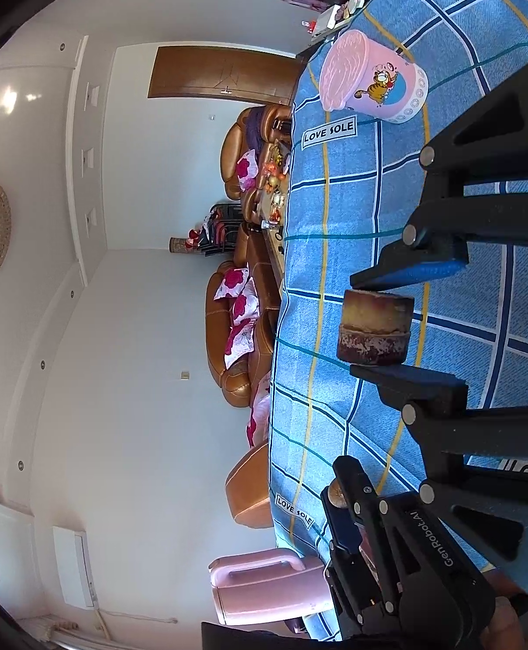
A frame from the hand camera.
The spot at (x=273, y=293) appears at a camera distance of two hundred thirty-nine centimetres.
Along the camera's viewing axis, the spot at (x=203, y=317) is three hundred thirty-eight centimetres out.
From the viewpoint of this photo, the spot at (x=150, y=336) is three hundred four centimetres away.
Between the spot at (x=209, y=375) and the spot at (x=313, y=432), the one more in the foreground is the spot at (x=313, y=432).
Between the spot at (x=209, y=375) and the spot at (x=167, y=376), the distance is forty-seven centimetres.
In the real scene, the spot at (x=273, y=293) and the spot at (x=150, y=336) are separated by one hundred sixty-six centimetres, point to point.
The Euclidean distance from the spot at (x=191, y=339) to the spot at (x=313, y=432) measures two hundred ninety centimetres.
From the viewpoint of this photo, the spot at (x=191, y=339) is three hundred twelve centimetres away.
